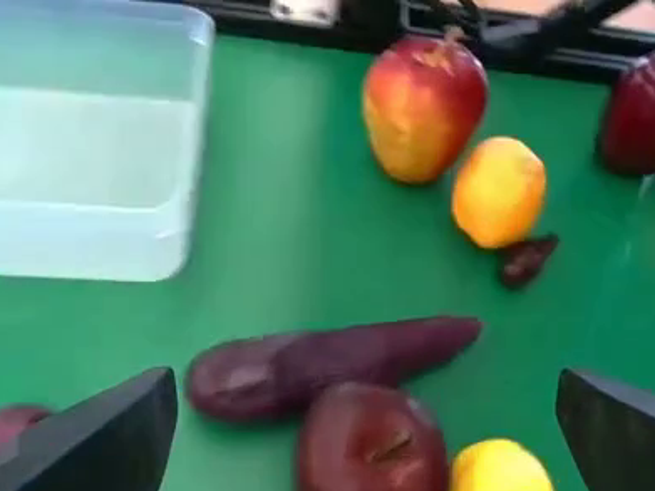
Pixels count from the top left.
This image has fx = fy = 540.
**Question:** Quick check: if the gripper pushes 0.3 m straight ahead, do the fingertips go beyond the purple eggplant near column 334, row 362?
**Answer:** Yep

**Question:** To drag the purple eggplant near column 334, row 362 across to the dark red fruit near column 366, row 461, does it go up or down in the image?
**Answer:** Down

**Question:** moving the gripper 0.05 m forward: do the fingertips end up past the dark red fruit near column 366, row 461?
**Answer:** Nope

